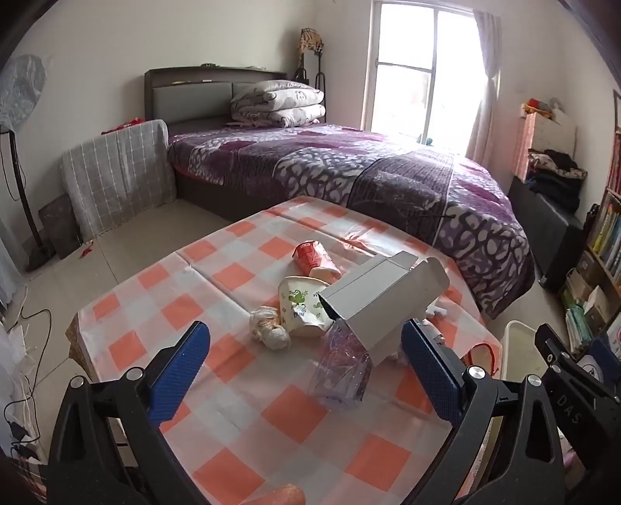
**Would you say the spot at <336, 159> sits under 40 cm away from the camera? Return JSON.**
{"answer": false}

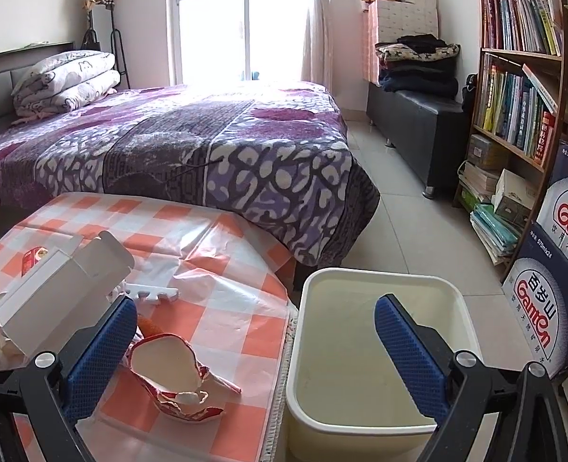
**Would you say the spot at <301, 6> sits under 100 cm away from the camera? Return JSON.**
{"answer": false}

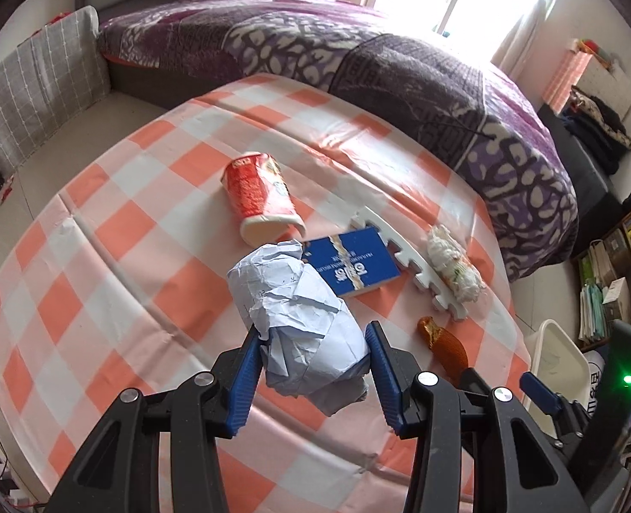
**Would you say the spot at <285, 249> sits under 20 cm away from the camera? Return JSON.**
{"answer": true}

